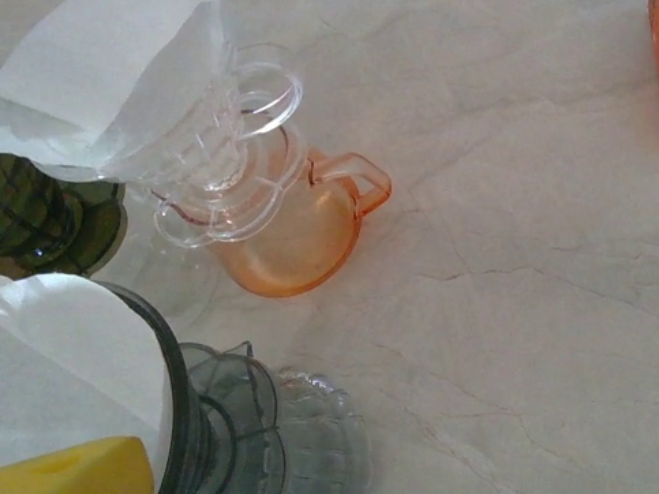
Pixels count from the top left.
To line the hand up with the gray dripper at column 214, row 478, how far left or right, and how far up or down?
73 millimetres left, 87 millimetres down

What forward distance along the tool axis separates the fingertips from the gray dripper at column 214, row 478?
74 millimetres

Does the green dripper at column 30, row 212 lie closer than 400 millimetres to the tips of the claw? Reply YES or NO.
YES

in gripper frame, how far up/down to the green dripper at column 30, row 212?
26 millimetres down

